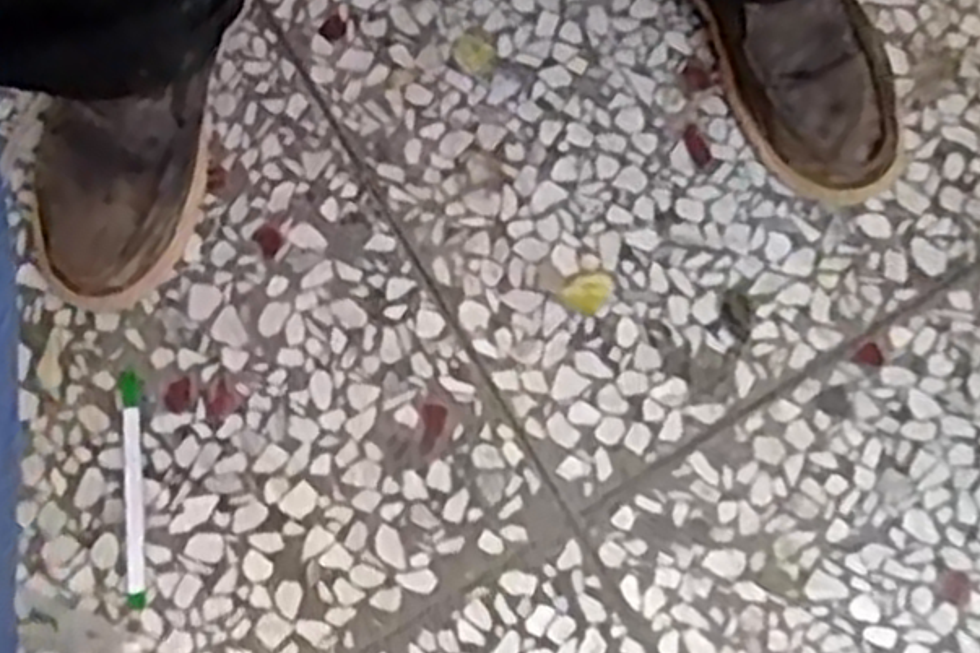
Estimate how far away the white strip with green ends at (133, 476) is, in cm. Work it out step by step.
Endpoints: (130, 371), (136, 609)
Real size ≈ 13.8 cm
Size in pixels = √((136 - 130)² + (609 - 371)²) = 238 px
Focal length ≈ 1130 px
Distance = focal length × real size / size in pixels = 1130 × 13.8 / 238 = 65.5 cm
